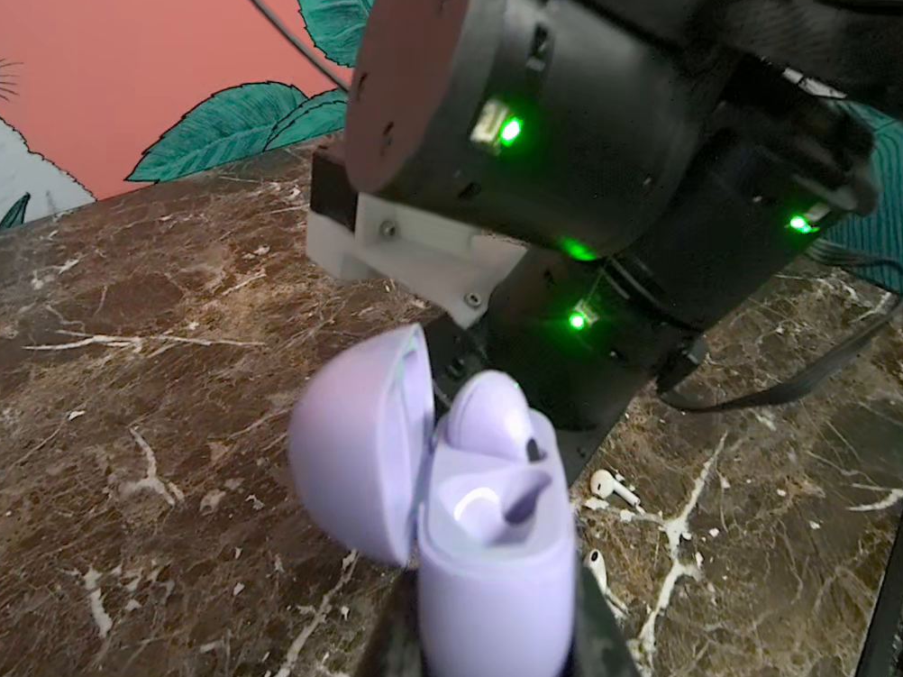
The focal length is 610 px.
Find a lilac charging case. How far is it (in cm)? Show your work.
Position in the image: (452, 487)
Edges: (346, 351), (565, 660)
Apparent size = √((565 − 346)² + (660 − 351)²) = 379 px
Actual size ≈ 4.8 cm
Distance from the camera = focal length × actual size ÷ apparent size = 610 × 4.8 ÷ 379 = 7.7 cm
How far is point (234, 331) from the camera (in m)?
0.492
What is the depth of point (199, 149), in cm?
72.4
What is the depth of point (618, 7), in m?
0.107
